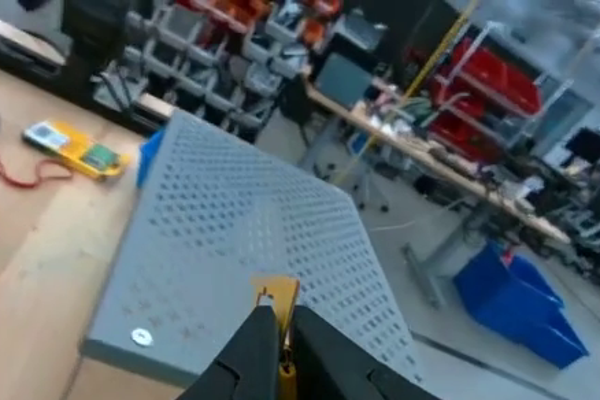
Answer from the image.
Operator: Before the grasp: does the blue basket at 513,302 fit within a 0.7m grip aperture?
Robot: Yep.
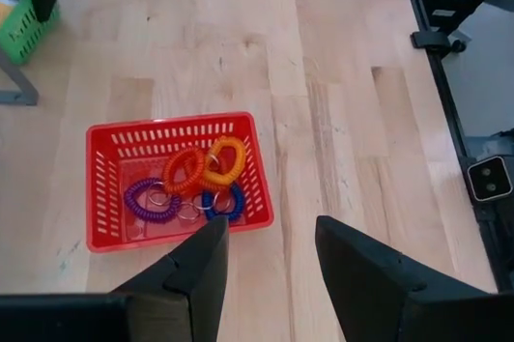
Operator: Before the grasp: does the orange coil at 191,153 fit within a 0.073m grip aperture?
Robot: Yep.
